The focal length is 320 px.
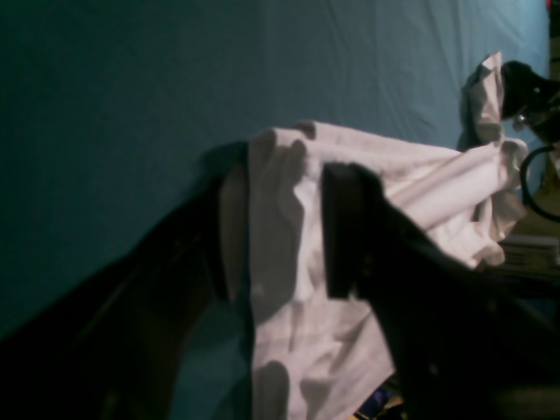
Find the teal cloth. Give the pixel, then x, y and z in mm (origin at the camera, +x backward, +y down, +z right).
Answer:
(90, 117), at (-127, -36, -74)

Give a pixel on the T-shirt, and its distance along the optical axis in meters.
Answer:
[287,245], 0.175 meters

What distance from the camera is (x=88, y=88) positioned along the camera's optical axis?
12.7cm

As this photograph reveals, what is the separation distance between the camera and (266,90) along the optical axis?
0.615 feet

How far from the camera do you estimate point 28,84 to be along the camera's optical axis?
0.114 meters

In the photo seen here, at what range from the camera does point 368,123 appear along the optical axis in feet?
0.869

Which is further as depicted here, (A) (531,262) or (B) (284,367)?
(A) (531,262)

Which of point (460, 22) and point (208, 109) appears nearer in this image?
point (208, 109)

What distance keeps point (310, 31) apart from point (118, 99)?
0.452 feet

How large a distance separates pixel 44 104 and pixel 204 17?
3.35 inches

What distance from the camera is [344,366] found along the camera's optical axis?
22.0 cm

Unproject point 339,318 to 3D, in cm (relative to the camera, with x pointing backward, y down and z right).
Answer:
(-23.7, 8.2, 4.5)

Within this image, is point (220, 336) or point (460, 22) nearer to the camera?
point (220, 336)

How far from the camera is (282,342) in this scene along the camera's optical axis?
0.196 meters

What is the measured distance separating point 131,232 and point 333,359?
16.2 cm

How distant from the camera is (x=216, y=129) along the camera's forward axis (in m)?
0.166

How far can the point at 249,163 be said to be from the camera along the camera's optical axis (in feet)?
0.560

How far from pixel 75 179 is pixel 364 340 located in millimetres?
223

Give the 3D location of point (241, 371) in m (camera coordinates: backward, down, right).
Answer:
(-0.184, 0.094, -0.022)
